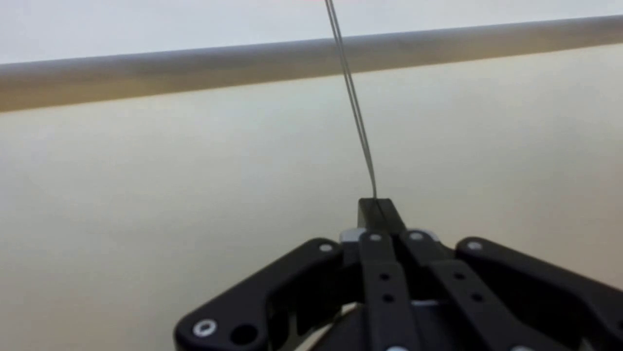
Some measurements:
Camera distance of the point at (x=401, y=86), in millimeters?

249mm

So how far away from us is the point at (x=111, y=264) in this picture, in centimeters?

18.0cm

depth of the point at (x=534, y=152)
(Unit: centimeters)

27.0cm

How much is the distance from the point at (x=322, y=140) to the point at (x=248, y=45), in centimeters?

7.7cm

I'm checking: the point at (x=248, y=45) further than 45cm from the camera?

no

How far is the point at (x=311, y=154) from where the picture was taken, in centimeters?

21.9cm

